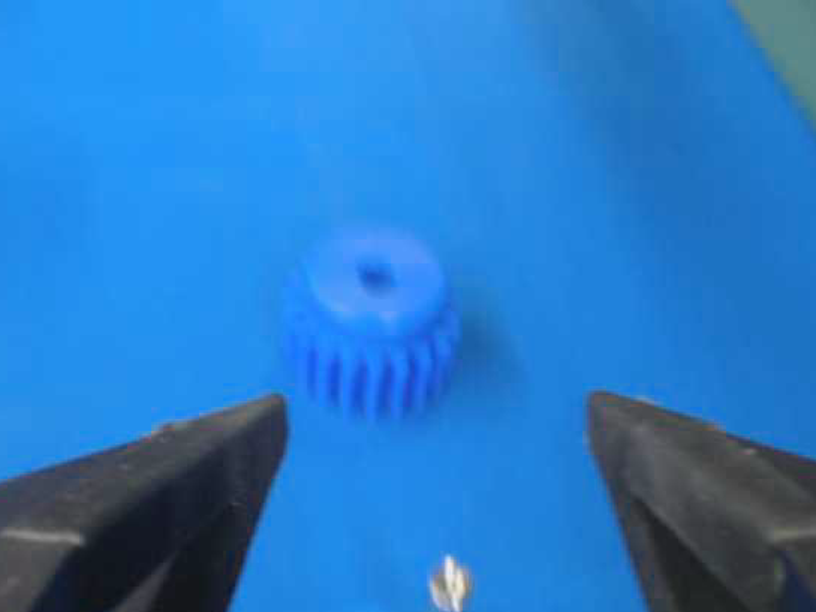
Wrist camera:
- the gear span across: 6.1 centimetres
